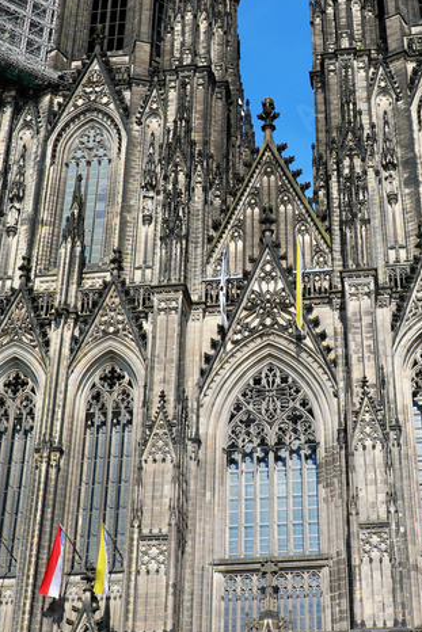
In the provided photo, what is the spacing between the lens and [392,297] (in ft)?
98.9

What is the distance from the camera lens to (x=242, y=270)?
32225mm

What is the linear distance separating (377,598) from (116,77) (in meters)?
19.3

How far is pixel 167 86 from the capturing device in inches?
1392

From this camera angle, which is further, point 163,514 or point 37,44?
point 37,44

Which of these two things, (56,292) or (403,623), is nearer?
(403,623)

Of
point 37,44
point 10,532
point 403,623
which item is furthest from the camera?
point 37,44

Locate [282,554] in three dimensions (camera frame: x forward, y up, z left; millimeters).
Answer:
(28038, -5796, -1762)

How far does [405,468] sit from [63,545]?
340 inches

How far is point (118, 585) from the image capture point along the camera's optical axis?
28211mm

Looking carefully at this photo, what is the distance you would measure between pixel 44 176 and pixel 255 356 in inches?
377

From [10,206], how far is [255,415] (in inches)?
416

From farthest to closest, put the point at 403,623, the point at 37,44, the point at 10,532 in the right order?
the point at 37,44 > the point at 10,532 > the point at 403,623

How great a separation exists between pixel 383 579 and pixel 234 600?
13.5ft

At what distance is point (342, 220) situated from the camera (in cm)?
3063

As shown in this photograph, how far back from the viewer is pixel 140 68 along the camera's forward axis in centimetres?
3698

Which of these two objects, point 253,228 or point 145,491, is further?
point 253,228

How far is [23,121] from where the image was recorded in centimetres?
3669

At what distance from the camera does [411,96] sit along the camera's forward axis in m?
33.8

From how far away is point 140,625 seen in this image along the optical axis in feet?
85.3

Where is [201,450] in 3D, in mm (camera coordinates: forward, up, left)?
(29299, -3427, 232)

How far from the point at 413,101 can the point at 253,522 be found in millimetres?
13576

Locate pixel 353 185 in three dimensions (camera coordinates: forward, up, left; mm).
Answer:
(31124, 3600, -3912)
